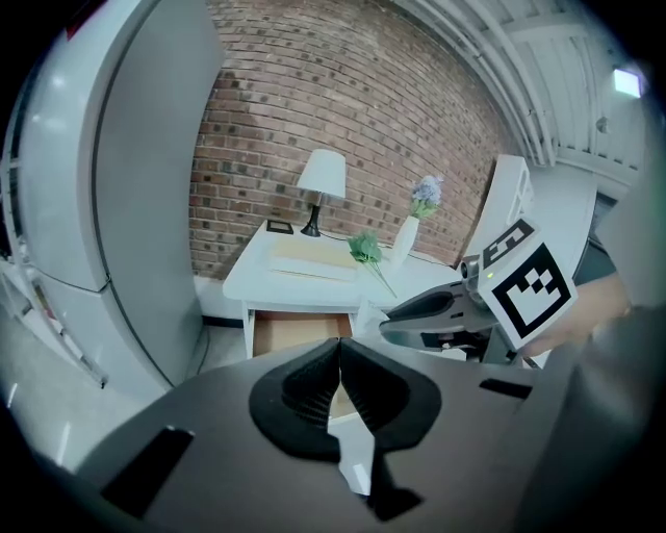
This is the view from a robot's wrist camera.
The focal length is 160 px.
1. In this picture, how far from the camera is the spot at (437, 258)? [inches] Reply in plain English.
The depth of the spot at (437, 258) is 52.7 inches.
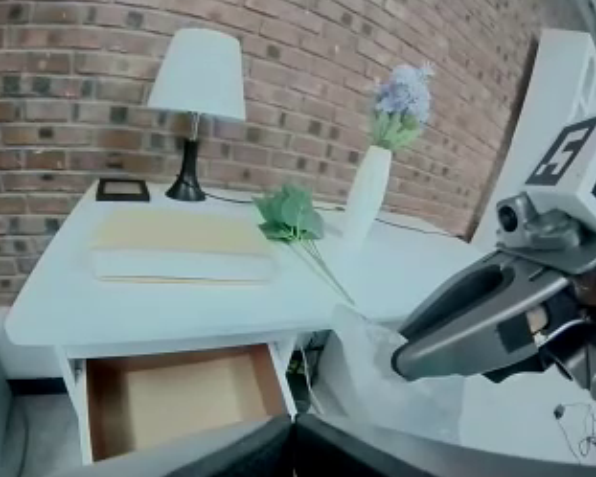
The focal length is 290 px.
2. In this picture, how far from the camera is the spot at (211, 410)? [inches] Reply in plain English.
The depth of the spot at (211, 410) is 16.7 inches.
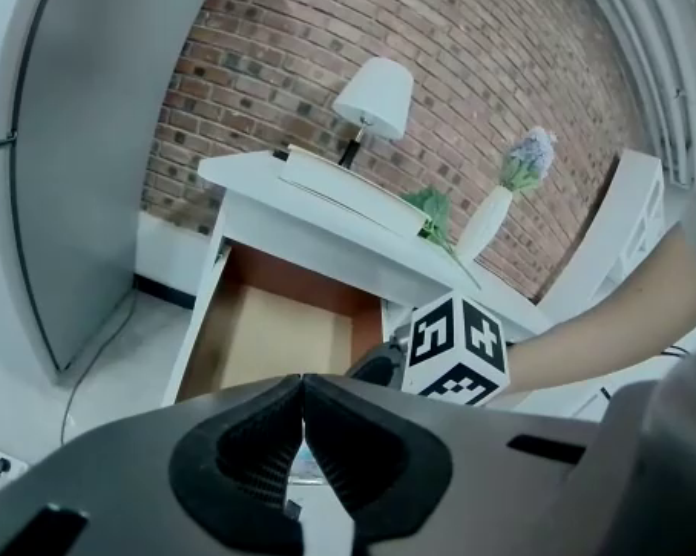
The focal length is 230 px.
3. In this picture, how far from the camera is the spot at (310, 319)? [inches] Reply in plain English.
The depth of the spot at (310, 319) is 17.5 inches.
